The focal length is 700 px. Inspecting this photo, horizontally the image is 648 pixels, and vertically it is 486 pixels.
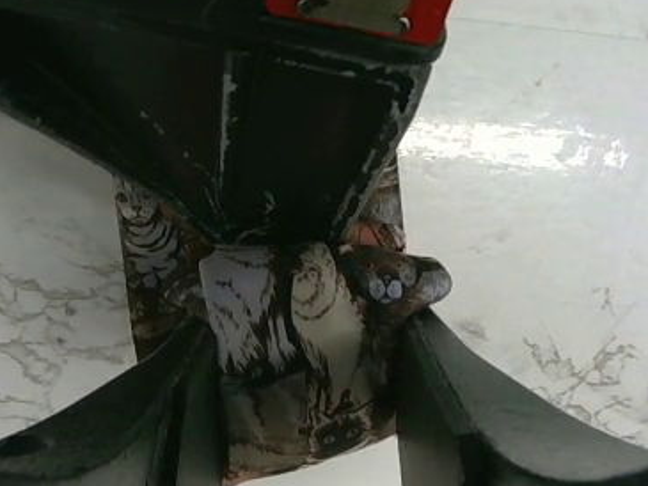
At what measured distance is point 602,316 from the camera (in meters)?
0.18

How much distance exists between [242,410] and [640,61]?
4.34 inches

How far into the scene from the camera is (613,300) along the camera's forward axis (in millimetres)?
175

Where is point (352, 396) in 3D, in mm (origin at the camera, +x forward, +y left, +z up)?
(123, -5, -27)

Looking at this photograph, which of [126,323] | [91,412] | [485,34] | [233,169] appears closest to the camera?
[91,412]

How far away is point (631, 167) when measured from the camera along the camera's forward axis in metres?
0.16

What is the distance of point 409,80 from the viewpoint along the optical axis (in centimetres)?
8.4

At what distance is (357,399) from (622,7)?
0.319ft

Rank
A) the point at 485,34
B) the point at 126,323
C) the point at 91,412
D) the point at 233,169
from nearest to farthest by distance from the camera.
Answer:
the point at 91,412 < the point at 233,169 < the point at 485,34 < the point at 126,323

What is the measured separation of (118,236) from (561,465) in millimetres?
121

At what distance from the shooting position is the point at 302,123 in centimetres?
9.3

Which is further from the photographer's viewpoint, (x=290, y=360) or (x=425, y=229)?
(x=425, y=229)

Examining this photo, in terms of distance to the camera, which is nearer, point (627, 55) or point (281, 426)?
point (281, 426)

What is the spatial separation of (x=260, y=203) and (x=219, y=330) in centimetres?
2.4

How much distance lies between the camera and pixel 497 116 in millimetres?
153

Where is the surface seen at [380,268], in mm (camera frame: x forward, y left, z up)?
(123, -10, -4)

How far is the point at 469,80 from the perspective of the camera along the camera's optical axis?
0.15m

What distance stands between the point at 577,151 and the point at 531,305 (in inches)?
1.60

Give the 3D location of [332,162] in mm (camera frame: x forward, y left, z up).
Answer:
(99, -1, 12)

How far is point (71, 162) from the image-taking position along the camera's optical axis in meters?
0.15

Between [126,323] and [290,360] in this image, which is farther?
[126,323]

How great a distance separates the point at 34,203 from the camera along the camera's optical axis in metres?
0.15

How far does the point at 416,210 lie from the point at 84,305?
0.08 meters
